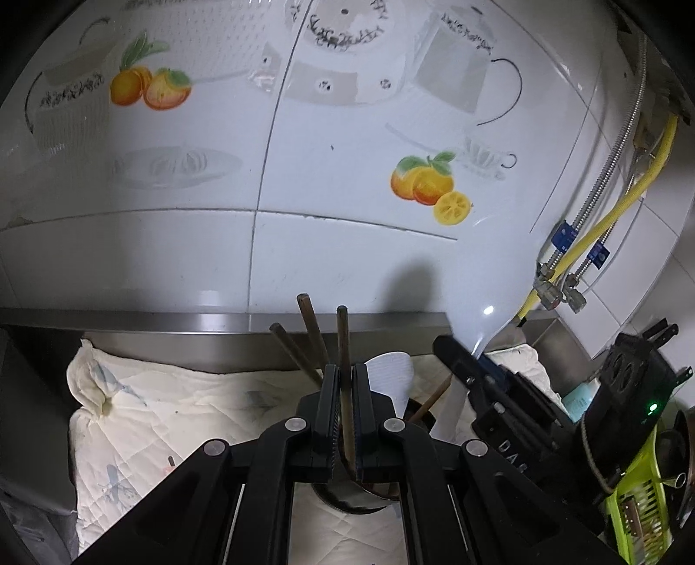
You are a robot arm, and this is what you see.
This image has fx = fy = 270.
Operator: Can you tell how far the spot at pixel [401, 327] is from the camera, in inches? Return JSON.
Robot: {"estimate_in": 12.1}
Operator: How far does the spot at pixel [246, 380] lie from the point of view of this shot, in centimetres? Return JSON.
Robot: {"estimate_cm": 27.2}
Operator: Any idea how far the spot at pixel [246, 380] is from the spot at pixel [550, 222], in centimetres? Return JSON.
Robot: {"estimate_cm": 44.7}
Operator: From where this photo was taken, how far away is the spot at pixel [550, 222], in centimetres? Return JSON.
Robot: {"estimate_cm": 28.8}
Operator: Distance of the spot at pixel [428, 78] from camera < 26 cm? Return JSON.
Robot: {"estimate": true}
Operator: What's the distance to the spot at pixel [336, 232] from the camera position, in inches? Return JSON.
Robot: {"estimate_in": 8.7}
